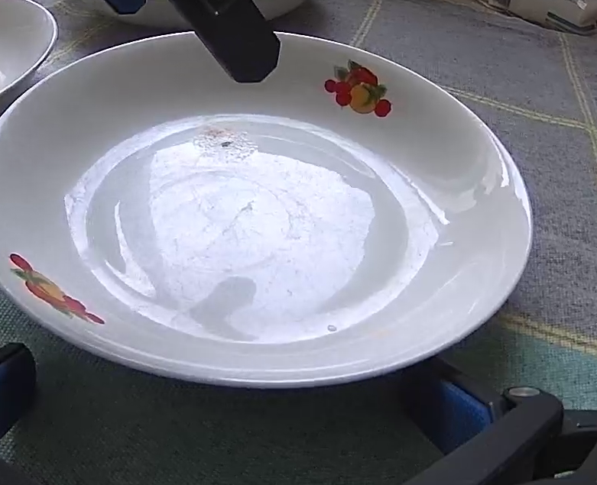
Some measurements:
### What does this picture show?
A shiny white plate decorated with fruit designs sits above a checked cloth, with dark parts of a gripper around it.

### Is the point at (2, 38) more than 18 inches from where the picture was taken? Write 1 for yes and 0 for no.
0

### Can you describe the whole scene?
A white plate with colourful fruit motifs on its rim fills most of the view, its glossy surface reflecting light. Below and behind it is a grey and green cloth with yellowish lines, and parts of other white dishes show at the top and left edges. Black and blue gripper parts reach in from the edges of the picture.

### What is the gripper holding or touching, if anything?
It appears to be holding the white plate.

